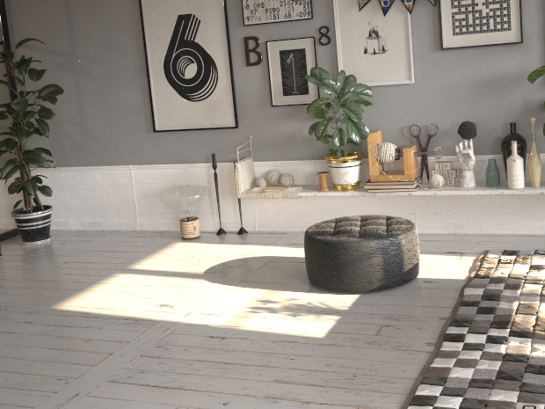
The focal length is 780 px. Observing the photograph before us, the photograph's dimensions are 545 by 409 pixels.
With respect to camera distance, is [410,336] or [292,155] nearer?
[410,336]

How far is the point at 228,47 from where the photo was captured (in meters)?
6.33

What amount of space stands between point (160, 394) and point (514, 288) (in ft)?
7.09

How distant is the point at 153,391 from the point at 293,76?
3.24 metres

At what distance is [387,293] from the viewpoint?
472 cm

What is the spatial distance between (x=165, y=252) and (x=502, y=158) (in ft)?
8.77

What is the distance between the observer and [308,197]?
6.38 metres

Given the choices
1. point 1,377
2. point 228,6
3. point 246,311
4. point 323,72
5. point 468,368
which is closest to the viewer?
point 468,368

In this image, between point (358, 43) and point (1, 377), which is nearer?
point (1, 377)

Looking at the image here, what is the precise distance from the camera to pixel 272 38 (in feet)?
20.3

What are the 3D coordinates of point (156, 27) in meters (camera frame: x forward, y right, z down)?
(6.55, -0.98, -1.51)

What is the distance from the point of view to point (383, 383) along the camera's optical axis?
138 inches

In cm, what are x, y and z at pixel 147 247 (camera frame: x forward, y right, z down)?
(640, -103, 35)

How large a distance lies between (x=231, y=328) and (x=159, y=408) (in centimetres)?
97

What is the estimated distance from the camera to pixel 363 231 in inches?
192

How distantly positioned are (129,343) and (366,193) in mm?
2321

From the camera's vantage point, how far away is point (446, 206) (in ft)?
19.5

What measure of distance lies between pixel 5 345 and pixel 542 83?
3.95 m

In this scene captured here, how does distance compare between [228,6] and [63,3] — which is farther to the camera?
[63,3]

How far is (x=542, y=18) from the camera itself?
5393 millimetres

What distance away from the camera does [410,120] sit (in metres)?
5.91

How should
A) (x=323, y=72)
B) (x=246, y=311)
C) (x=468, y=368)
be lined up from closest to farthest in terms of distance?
(x=468, y=368), (x=246, y=311), (x=323, y=72)

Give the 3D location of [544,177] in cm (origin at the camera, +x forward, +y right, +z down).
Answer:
(563, 197, -20)
